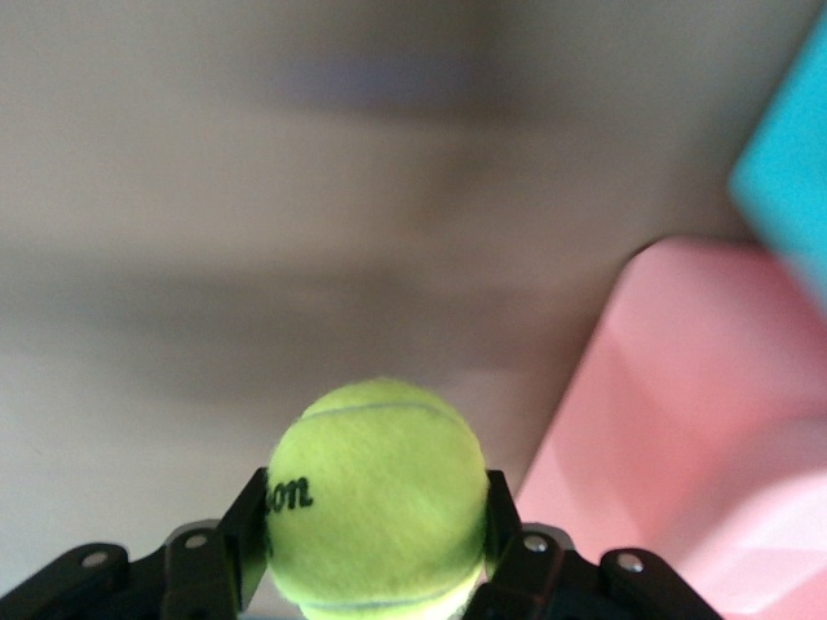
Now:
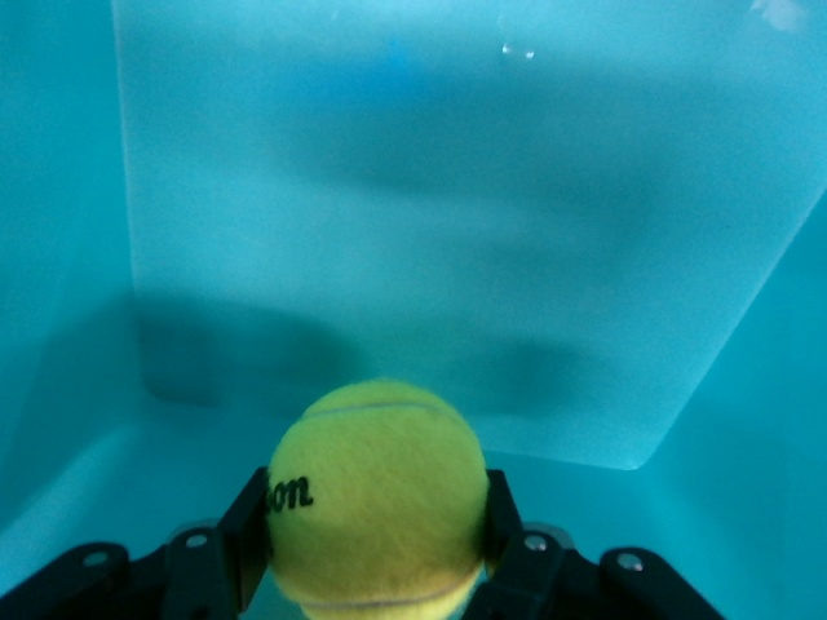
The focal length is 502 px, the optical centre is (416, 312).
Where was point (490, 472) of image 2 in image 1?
on the gripper
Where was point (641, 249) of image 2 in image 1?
out of view
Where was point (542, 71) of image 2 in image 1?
out of view
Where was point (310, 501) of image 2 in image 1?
moved
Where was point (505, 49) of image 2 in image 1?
out of view
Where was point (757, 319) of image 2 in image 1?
out of view
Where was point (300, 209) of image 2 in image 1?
out of view
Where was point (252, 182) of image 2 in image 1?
out of view
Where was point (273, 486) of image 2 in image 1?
on the gripper
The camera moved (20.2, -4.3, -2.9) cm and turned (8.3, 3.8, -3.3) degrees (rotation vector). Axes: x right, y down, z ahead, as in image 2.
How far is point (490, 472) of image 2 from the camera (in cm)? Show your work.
Same point in image 1: it moves with the camera, so can't triangulate
Depth ≈ 15.0 cm
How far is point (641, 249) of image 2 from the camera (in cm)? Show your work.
Same point in image 1: out of view, so can't triangulate
Depth ≈ 17.0 cm
